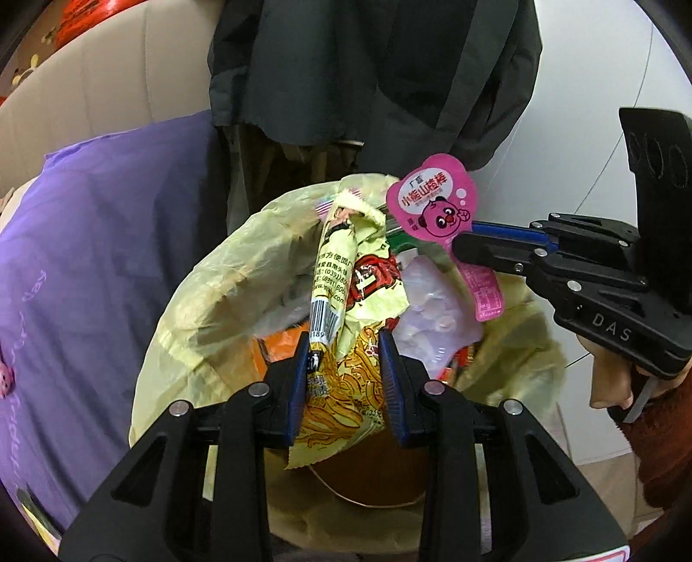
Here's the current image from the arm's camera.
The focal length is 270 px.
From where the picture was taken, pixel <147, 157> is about thirty centimetres away.
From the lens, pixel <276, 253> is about sixteen centimetres away.
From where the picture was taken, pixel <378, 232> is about sixteen centimetres away.
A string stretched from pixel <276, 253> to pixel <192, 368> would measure eight centimetres.
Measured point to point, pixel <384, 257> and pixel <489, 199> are one hundred five centimetres apart.
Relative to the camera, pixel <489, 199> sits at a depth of ninety-six centimetres.
